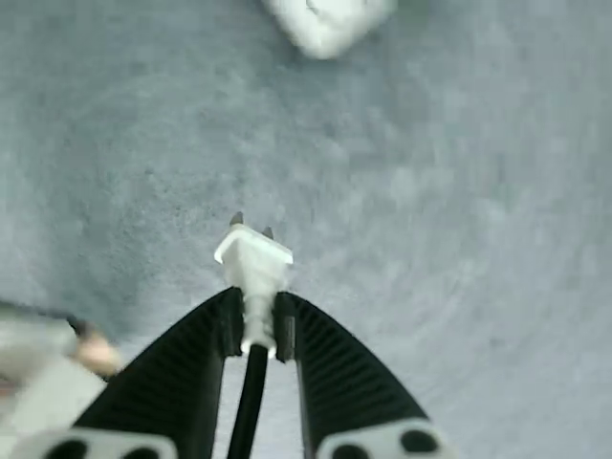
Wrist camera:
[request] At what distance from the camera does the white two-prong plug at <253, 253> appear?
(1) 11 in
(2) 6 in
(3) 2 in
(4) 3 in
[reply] 2
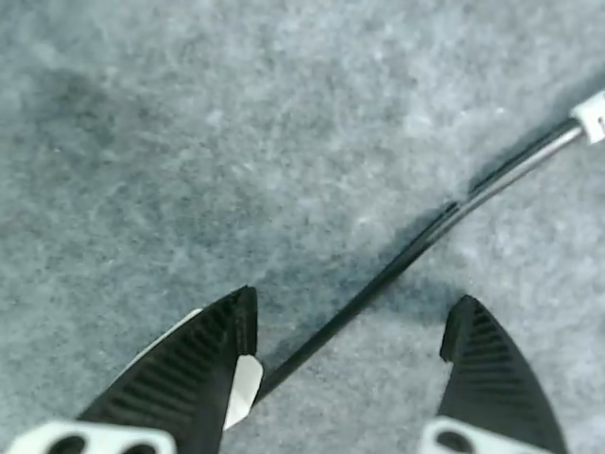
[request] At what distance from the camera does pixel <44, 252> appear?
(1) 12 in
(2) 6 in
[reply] 2
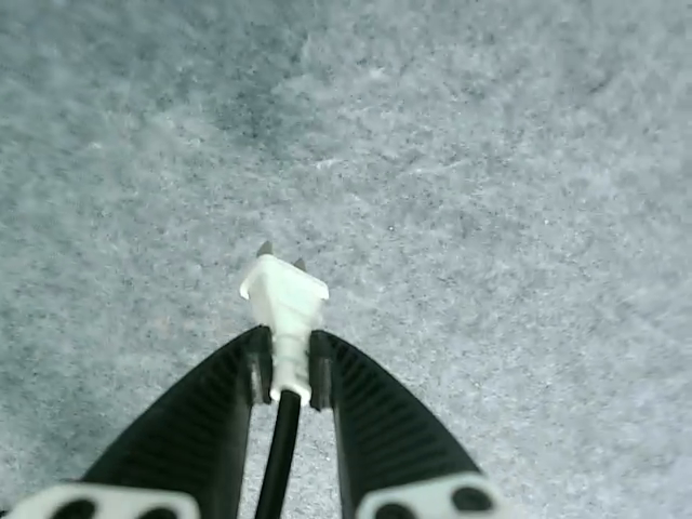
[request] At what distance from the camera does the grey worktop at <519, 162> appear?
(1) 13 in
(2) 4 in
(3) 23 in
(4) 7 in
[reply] 4
